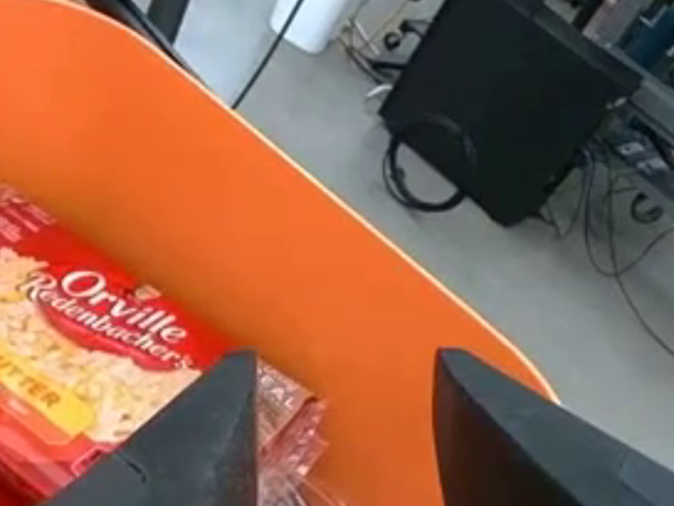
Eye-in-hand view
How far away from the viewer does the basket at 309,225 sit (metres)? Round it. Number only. 0.3
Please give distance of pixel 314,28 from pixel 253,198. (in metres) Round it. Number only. 2.4
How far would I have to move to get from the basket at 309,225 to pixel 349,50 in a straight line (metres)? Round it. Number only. 2.6
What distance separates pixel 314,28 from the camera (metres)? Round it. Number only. 2.6
